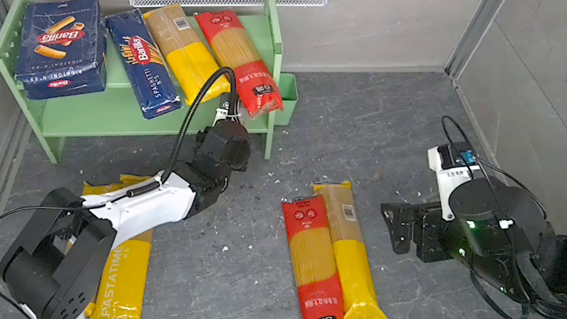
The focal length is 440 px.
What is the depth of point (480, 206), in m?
0.435
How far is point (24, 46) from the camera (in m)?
0.807
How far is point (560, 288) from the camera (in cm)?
40.4
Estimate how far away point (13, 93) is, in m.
0.839
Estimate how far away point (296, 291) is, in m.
0.851
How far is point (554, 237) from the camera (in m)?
0.441
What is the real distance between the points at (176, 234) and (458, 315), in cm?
56.2
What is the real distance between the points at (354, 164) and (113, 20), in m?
0.630
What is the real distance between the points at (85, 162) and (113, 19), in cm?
36.1
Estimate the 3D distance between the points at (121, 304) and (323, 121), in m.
0.626
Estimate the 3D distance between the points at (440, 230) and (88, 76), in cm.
58.7
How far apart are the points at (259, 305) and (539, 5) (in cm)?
85.9
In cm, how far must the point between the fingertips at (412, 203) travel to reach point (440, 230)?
10.4
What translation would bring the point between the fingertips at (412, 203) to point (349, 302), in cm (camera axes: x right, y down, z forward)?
-4.6, 21.5, 16.2
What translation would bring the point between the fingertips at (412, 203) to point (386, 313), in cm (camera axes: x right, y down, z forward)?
2.5, 23.9, 17.2
